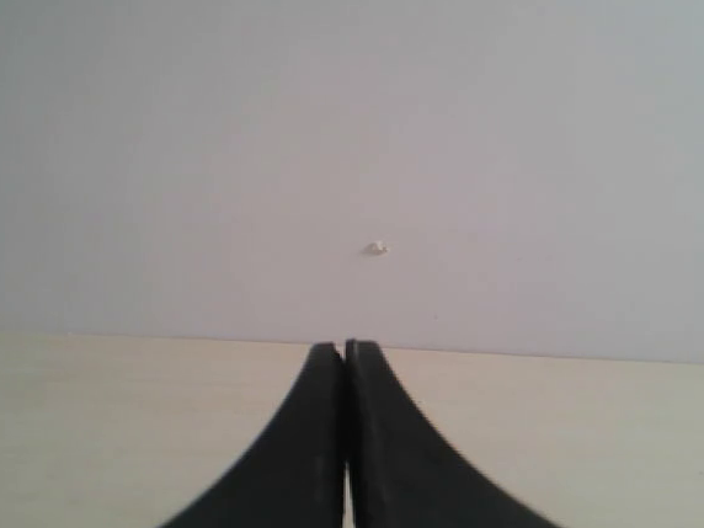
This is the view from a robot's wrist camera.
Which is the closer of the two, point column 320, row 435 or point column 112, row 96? Point column 320, row 435
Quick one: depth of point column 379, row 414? ~0.089 m
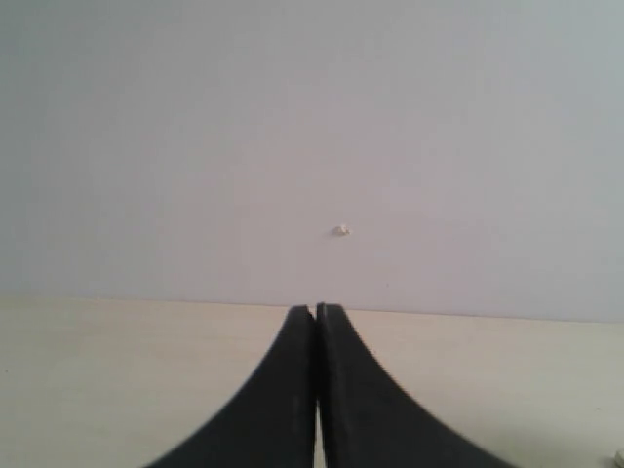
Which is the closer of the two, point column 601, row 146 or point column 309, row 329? Point column 309, row 329
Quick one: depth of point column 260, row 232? ~0.668 m
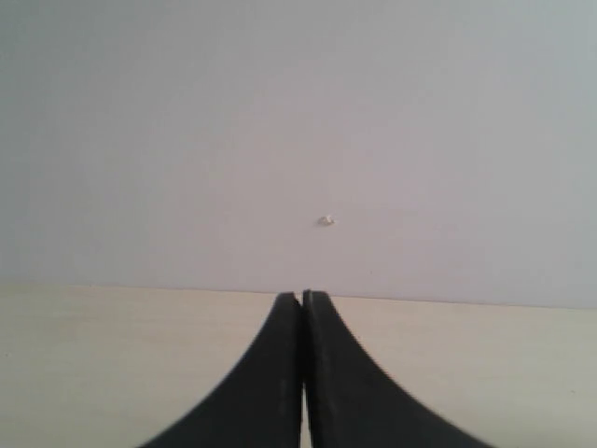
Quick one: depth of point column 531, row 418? ~0.497 m
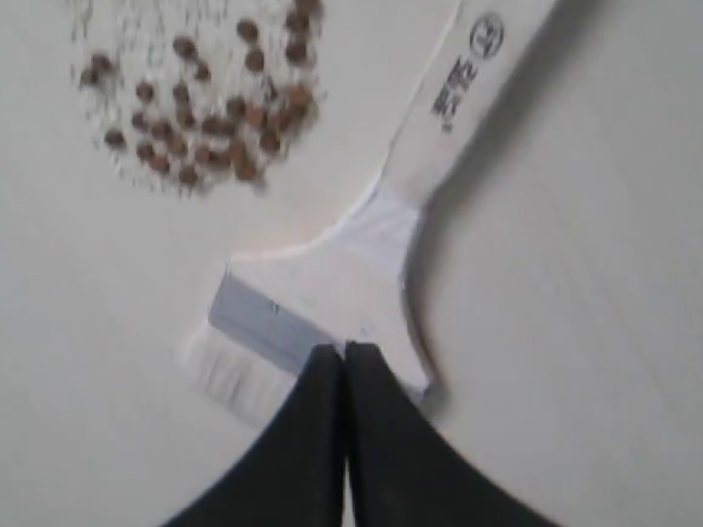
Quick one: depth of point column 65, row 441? ~0.341 m
